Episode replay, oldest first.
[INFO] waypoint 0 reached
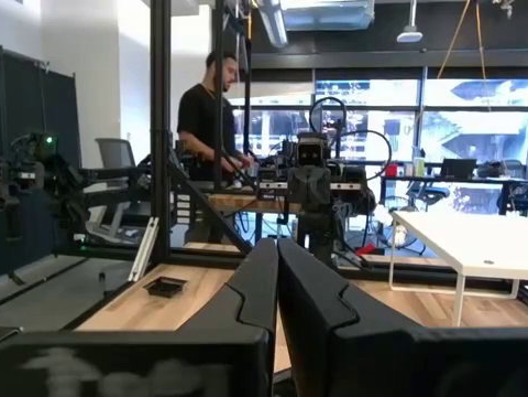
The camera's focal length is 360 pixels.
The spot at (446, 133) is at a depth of fourteen feet.
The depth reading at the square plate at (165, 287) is two feet.
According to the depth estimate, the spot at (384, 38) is fourteen feet from the camera.
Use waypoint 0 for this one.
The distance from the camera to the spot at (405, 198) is fourteen feet.
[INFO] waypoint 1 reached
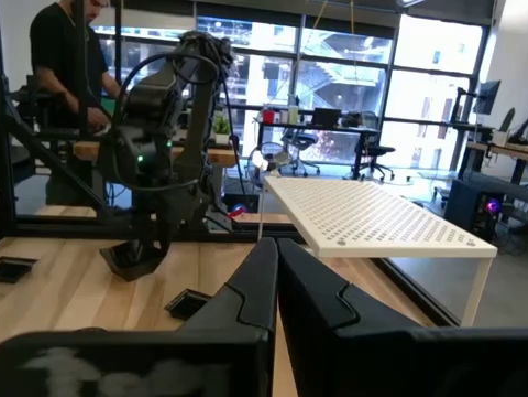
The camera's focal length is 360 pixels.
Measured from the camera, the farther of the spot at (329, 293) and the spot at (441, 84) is the spot at (441, 84).
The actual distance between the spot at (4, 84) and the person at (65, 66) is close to four feet.
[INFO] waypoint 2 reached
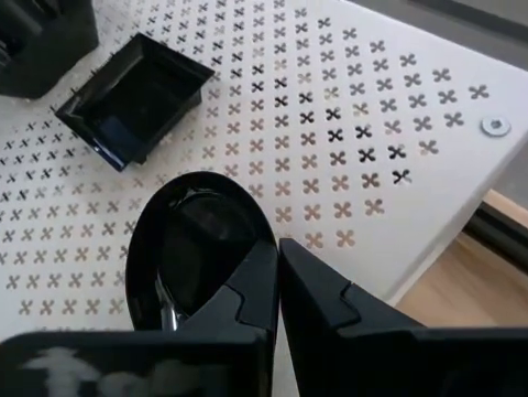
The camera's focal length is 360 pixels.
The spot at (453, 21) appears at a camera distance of five feet.
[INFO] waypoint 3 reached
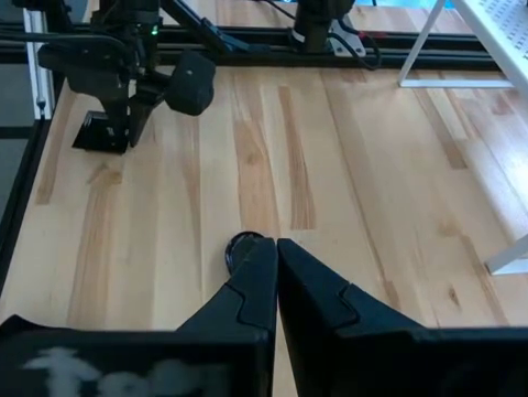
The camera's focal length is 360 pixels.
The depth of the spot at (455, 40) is two feet.
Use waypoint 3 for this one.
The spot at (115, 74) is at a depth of one foot.
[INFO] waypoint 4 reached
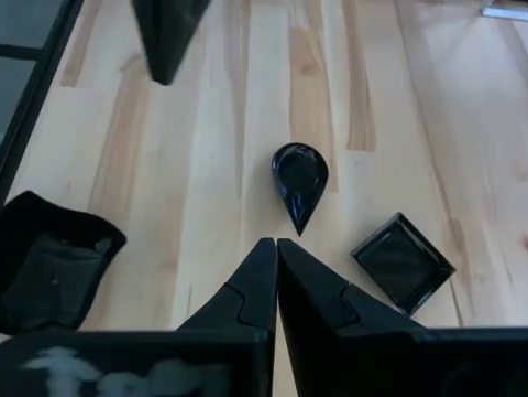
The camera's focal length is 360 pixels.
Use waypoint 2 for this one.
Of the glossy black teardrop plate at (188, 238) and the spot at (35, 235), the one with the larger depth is the spot at (35, 235).
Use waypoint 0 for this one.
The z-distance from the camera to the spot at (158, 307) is two feet.
